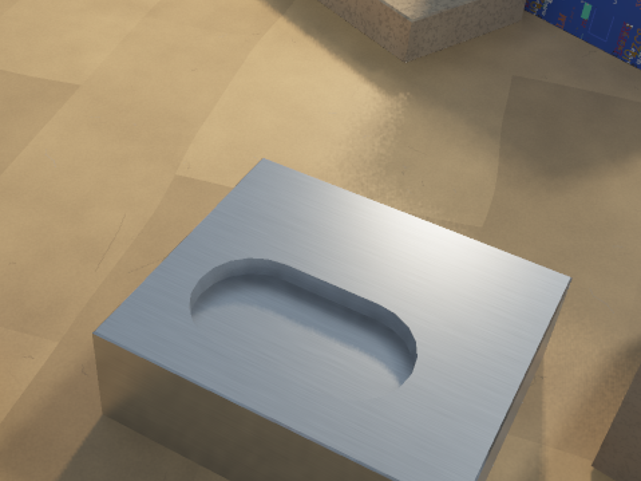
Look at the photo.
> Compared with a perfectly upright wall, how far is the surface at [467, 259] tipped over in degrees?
90°
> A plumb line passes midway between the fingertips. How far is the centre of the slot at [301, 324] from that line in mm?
76 mm
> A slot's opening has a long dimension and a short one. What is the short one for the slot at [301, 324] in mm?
34 mm
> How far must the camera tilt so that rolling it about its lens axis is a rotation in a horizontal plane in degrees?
48°
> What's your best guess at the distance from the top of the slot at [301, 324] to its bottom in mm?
6 mm
